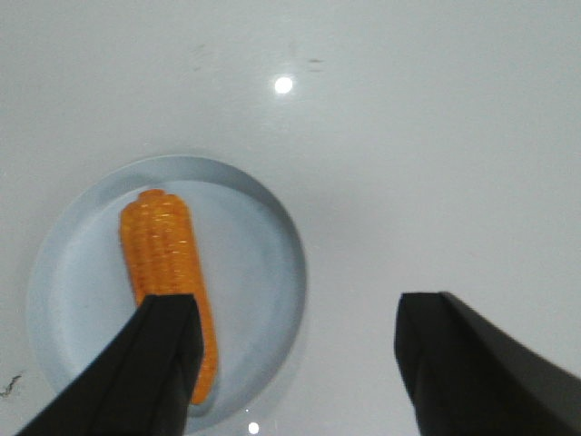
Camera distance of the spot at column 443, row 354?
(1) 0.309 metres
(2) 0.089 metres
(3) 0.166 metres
2
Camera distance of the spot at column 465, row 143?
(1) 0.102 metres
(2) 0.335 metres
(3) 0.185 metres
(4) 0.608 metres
2
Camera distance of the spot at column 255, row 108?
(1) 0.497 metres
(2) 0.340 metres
2
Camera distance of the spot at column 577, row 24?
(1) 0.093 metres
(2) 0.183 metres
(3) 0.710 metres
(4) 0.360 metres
4
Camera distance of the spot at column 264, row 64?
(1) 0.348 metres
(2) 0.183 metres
1
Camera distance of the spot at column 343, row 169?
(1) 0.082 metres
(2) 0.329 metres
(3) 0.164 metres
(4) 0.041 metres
2
